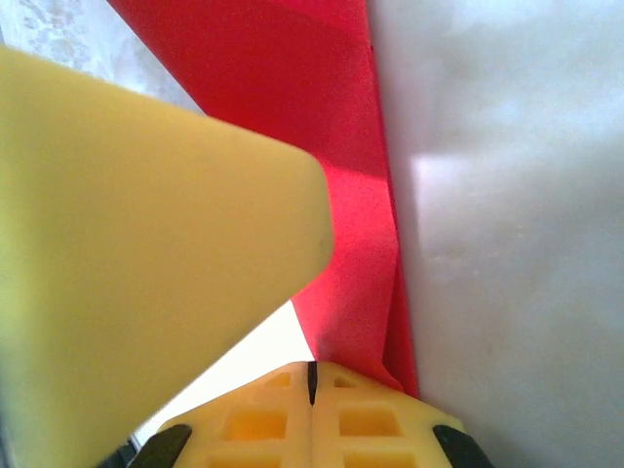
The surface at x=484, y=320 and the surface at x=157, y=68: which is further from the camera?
the surface at x=157, y=68
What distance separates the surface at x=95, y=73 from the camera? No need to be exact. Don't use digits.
one hundred ninety-four millimetres
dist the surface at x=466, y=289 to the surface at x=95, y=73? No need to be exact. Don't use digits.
two hundred eleven millimetres
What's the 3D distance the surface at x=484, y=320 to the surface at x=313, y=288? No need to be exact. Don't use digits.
thirty-eight millimetres
